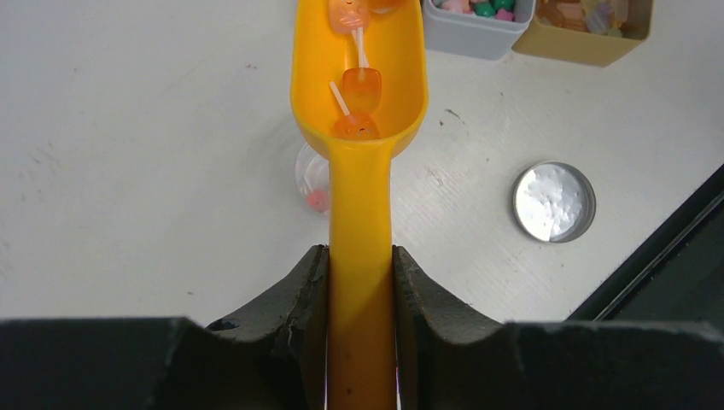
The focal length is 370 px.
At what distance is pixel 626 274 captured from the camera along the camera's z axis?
381 mm

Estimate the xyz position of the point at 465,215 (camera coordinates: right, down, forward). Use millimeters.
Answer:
(100, 7, 378)

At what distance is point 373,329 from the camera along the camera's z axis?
0.380ft

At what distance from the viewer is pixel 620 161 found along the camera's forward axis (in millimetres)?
389

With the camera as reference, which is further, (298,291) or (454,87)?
(454,87)

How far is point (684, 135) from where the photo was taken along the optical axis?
0.393m

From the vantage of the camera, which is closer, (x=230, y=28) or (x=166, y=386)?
(x=166, y=386)

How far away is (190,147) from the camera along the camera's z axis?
0.372m

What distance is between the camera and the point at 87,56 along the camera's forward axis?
0.376m

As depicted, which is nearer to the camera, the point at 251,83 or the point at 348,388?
the point at 348,388

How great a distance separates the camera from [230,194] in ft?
1.215

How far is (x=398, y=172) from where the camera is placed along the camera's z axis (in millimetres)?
378

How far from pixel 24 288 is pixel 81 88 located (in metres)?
0.205

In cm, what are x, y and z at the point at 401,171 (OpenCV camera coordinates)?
(3.5, -3.8, 37.9)

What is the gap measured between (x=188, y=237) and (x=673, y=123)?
52.1cm

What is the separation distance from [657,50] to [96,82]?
59.6cm

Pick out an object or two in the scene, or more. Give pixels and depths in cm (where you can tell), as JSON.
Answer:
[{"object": "small clear jar", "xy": [310, 184]}, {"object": "orange scoop", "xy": [359, 94], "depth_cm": 16.7}]

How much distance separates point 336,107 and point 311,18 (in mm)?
41
